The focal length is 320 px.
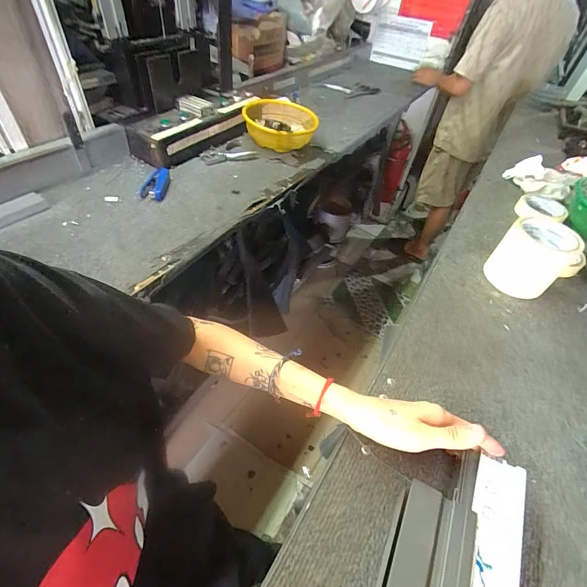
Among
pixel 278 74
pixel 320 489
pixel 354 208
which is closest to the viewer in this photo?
pixel 320 489

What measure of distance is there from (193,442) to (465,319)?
1.181m

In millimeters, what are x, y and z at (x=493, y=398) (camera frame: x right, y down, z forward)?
(241, 126, 391)

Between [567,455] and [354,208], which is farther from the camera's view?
[354,208]

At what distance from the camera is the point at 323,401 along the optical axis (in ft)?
1.055

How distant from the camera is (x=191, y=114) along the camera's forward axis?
83.8cm

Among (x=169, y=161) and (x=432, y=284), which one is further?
(x=169, y=161)

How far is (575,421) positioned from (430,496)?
23.3 cm

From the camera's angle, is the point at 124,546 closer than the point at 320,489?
Yes

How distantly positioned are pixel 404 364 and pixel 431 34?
6.189 feet

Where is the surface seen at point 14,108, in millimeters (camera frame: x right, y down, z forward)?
(-532, -351, 617)

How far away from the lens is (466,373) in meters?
0.411

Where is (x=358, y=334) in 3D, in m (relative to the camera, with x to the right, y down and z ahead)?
(0.346, 0.217, 1.736)

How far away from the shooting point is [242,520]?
1113 millimetres

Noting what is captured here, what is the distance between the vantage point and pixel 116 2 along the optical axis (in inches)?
25.40

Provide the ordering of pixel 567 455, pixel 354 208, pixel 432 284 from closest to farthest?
1. pixel 567 455
2. pixel 432 284
3. pixel 354 208

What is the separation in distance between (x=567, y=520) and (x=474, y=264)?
37.2cm

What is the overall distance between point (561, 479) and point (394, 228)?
7.436ft

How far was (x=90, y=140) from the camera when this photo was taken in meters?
0.738

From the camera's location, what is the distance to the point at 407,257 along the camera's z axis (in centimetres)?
221.2

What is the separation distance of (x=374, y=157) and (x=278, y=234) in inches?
47.87

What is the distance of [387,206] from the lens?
233.0 cm

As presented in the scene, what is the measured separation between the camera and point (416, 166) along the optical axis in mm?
2316
